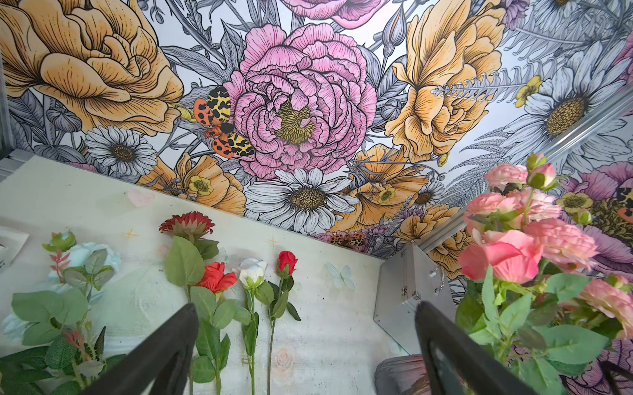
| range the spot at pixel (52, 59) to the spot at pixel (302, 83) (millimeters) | 416 |
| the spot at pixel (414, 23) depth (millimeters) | 418 |
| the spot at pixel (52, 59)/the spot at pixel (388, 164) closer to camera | spot at pixel (52, 59) |
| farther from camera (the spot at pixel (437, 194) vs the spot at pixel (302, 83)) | spot at pixel (437, 194) |
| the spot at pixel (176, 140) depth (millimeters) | 483 |
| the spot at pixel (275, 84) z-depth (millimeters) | 445 |
